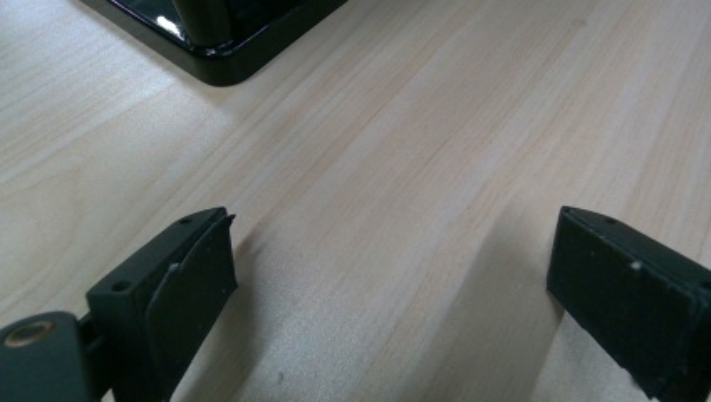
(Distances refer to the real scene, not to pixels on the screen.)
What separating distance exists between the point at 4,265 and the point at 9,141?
46 mm

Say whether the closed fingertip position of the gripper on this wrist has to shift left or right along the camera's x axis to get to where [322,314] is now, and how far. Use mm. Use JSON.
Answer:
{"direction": "left", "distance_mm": 18}

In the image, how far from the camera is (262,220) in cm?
10.8

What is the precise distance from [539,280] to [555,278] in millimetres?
13

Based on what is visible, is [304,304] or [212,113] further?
[212,113]

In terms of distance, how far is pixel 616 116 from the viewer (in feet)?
0.424

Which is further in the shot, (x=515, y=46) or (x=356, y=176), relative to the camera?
(x=515, y=46)

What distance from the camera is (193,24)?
4.63 inches

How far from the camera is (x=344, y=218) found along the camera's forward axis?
0.358 feet

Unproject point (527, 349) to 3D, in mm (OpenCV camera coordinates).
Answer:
(44, 38, 93)

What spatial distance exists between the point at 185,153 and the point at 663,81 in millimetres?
176

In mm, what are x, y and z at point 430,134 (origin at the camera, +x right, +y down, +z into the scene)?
(25, -23, 124)

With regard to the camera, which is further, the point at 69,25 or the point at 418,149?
the point at 69,25

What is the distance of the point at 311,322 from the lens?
9.5 centimetres

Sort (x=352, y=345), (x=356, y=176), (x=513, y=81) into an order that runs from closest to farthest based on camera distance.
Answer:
(x=352, y=345) < (x=356, y=176) < (x=513, y=81)

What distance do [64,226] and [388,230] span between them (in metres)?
0.095

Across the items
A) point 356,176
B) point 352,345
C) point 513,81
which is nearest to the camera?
point 352,345

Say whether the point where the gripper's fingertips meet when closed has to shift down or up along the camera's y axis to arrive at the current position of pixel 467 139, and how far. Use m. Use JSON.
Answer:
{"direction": "up", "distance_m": 0.028}

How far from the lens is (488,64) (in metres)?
0.140

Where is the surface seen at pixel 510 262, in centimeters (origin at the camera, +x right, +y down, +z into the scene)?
(4.4, 1.7, 10.4)

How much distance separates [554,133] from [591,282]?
0.068 m

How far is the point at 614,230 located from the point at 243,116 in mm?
111

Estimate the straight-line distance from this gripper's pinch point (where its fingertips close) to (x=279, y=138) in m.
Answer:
0.046

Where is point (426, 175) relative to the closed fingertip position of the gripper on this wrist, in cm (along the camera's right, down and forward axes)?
(1.3, -1.6, 0.3)

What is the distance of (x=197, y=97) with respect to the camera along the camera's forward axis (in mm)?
130

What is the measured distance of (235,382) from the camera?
8.8 centimetres

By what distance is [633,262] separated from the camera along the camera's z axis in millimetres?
64
